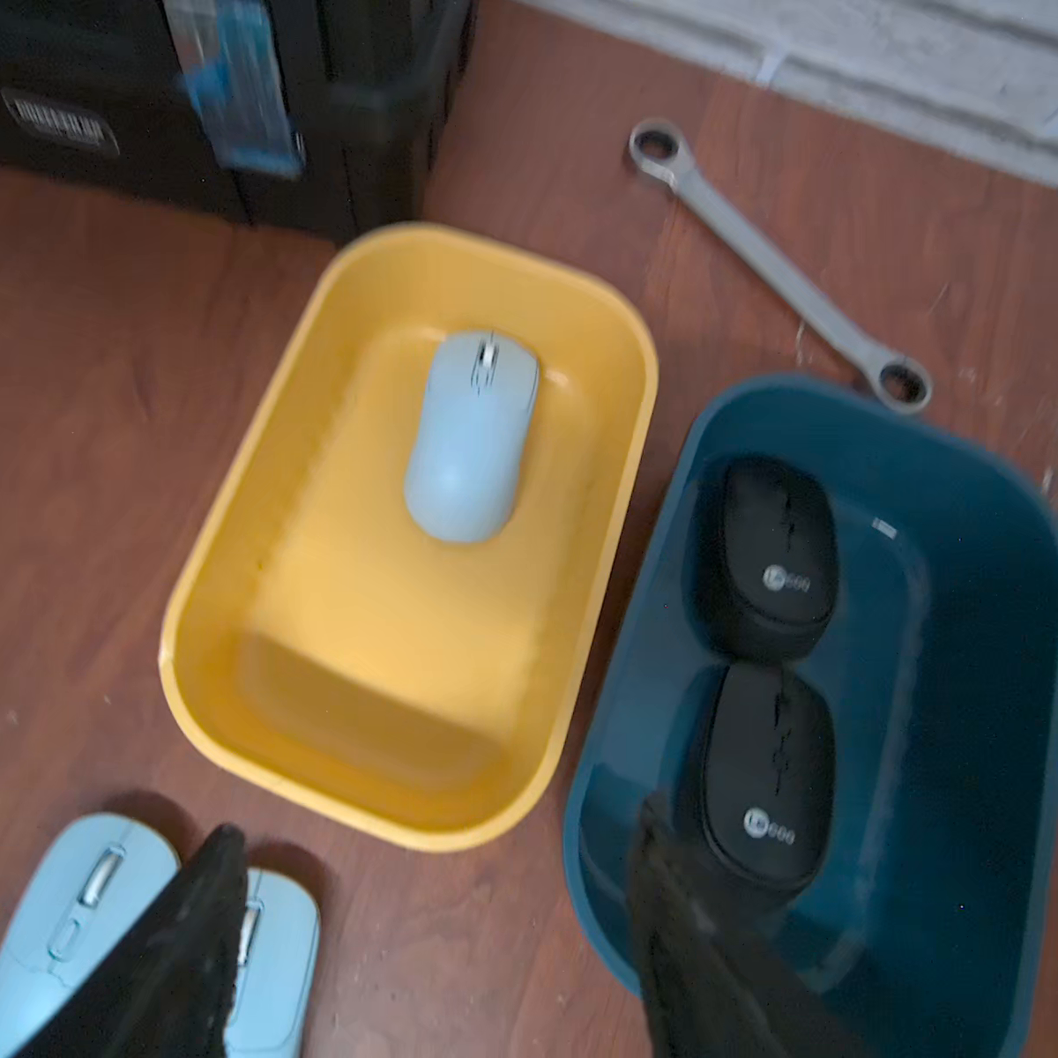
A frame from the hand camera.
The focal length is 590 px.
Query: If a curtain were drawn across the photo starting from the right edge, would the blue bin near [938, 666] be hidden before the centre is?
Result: yes
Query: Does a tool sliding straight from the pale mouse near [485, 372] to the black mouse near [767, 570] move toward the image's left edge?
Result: no
